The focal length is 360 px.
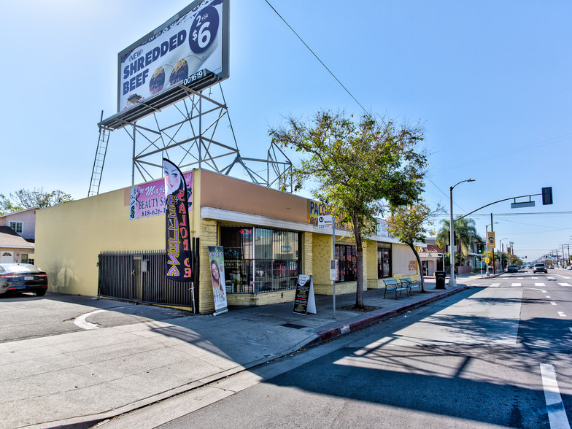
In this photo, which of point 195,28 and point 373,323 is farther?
point 195,28

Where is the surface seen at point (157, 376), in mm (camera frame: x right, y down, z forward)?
(-2160, 2726, 5974)

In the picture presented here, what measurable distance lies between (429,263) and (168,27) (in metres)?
48.1

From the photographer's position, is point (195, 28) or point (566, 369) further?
point (195, 28)

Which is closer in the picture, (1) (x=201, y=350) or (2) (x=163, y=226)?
(1) (x=201, y=350)

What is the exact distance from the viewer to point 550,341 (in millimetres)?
8432

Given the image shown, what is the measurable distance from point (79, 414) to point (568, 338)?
33.4 ft

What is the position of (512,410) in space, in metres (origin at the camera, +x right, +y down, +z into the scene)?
(2.87, 2.49, 4.62)

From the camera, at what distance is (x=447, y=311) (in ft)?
46.5

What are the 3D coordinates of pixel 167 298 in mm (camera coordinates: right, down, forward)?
(-4035, 2869, 12059)

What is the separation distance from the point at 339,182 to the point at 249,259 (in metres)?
4.29

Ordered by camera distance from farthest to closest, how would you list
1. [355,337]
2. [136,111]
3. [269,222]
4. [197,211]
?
[136,111]
[269,222]
[197,211]
[355,337]

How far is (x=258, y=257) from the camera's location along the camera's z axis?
13461 mm

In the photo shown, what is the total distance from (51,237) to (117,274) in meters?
7.34

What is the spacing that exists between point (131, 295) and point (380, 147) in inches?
426

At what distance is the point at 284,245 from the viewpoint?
15.1 m

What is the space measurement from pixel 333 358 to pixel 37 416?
501 centimetres

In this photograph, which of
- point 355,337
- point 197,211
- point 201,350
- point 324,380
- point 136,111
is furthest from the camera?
point 136,111

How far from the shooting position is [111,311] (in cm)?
1125

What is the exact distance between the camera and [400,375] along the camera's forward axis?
6.08 metres

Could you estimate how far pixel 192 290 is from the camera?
11236 millimetres

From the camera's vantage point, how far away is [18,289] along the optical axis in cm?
1402

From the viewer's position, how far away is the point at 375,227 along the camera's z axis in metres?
16.1
